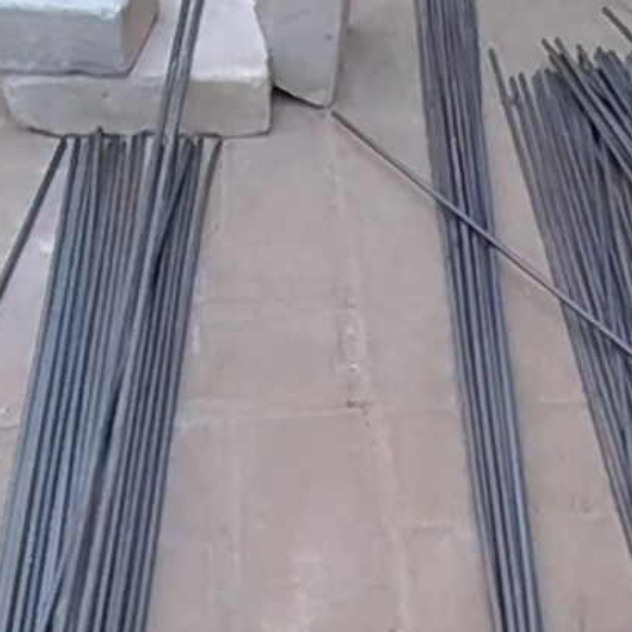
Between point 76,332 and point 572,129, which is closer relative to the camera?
point 76,332

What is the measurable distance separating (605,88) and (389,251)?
37.3 cm

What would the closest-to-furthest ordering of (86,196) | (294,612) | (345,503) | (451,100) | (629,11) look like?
1. (294,612)
2. (345,503)
3. (86,196)
4. (451,100)
5. (629,11)

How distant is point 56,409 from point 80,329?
0.085m

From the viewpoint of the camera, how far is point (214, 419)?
0.723 metres

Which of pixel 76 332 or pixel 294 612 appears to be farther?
pixel 76 332

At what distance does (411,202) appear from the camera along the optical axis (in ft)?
3.014

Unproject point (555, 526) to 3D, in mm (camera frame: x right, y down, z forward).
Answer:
(167, 146, 655)

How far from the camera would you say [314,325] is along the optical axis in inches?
31.25

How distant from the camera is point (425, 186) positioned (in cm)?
91.2

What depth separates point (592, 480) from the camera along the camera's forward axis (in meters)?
0.679

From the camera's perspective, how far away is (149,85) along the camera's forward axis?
97.1cm

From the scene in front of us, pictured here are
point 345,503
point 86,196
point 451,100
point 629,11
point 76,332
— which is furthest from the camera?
point 629,11

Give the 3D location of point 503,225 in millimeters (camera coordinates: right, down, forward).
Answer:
(179, -87, 894)

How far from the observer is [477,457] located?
68.8 centimetres

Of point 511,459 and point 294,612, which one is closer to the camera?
point 294,612

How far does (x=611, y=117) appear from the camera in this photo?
39.22 inches

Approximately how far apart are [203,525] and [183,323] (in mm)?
197

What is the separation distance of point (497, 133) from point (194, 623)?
63.9 centimetres

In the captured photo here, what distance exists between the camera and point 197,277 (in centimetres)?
83.2

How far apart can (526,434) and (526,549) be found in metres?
0.115

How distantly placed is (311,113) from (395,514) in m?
0.537

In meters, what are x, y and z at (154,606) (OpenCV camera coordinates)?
(-0.101, 0.182, 0.608)
